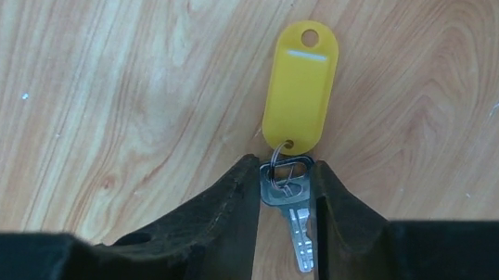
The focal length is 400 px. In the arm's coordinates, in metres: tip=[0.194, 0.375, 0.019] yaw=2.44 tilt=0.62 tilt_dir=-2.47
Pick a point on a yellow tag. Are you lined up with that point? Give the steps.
Yellow tag: at (307, 46)
Spot straight below the gripper: (283, 165)
Offset right in the picture ≈ 0.009 m
Offset up in the picture ≈ 0.044 m
Picture right, in the arm's axes = (cos(yaw), sin(yaw)) = (cos(2.44), sin(2.44)) = (-0.764, 0.645)
Picture up, in the arm's axes = (-sin(yaw), cos(yaw)) = (-0.645, -0.764)
Move = offset right × picture right + offset up × picture up = 0.009 × (-0.764, 0.645) + 0.044 × (-0.645, -0.764) = (-0.035, -0.028) m
Target = tip + move = (0.194, 0.375) + (-0.035, -0.028) = (0.159, 0.347) m
Distance to move = √((-0.035)² + (-0.028)²) = 0.045 m
Lined up (within 0.02 m)? 0.045 ≥ 0.02, so no
